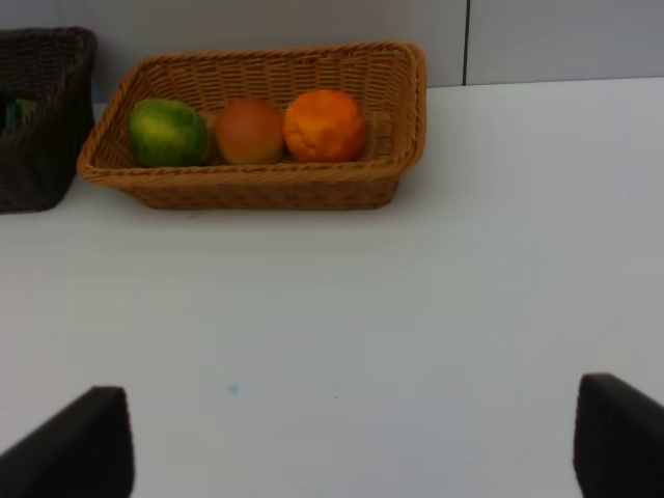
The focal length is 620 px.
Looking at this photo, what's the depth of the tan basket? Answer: 0.520 m
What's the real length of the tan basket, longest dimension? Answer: 0.296 m
